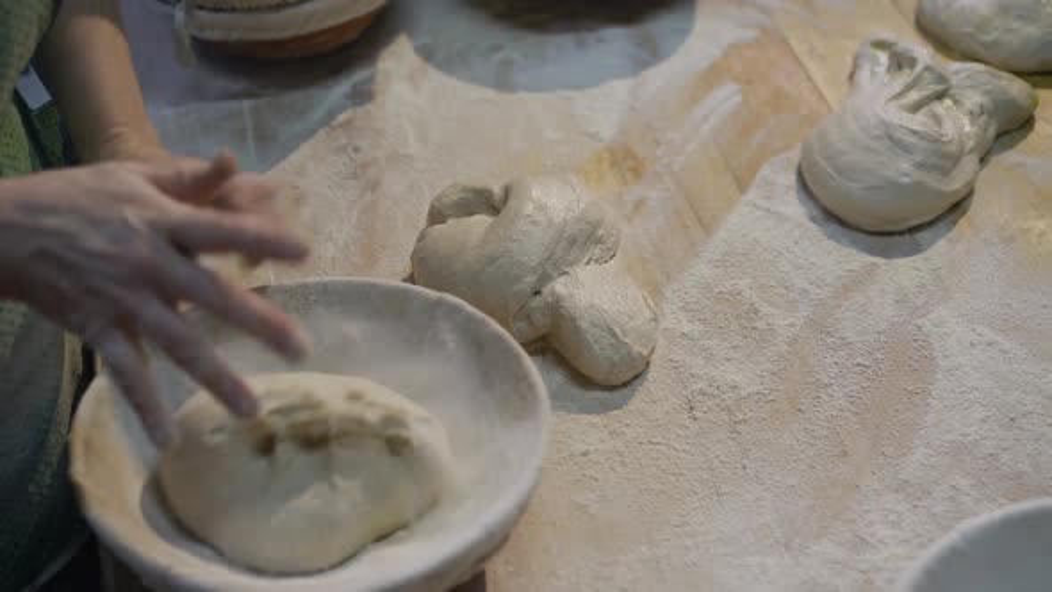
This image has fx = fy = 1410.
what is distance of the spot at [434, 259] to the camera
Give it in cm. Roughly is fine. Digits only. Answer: 112
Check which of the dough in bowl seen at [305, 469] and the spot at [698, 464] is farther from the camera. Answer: spot at [698, 464]
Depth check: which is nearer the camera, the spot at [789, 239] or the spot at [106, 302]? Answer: spot at [106, 302]
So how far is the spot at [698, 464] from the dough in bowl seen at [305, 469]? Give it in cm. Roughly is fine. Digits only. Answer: 34
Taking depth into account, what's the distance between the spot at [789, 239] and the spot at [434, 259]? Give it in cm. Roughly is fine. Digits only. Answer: 32
